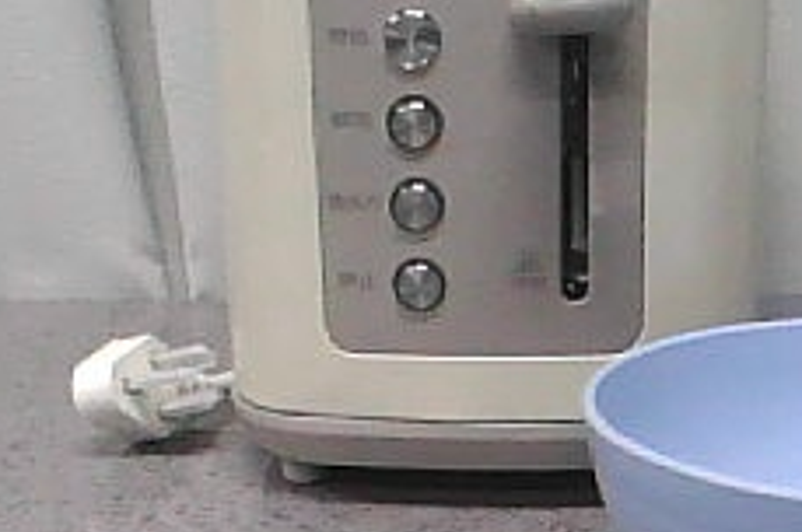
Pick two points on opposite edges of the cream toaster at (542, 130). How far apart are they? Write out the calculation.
True size ~ 13.7 cm
Edges: (221, 133), (760, 128)
Size in the image = sqrt((760 - 221)**2 + (133 - 128)**2) = 539 px
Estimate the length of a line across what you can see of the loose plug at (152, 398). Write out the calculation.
True size ~ 3.1 cm
Edges: (152, 337), (152, 439)
Size in the image = 439 - 337 = 102 px
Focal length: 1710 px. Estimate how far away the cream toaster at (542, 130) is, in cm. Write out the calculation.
Depth = focal length * true size / size in the image = 1710 * 13.7 / 539 = 43.5 cm
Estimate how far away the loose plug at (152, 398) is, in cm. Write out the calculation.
Depth = focal length * true size / size in the image = 1710 * 3.1 / 102 = 52.0 cm
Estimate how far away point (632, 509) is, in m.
0.343
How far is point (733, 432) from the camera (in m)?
0.414
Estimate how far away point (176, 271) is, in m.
0.704
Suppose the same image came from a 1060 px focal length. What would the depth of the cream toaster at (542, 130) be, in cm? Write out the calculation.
Depth = focal length * true size / size in the image = 1060 * 13.7 / 539 = 26.9 cm
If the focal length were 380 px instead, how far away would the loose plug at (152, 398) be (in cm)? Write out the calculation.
Depth = focal length * true size / size in the image = 380 * 3.1 / 102 = 11.5 cm
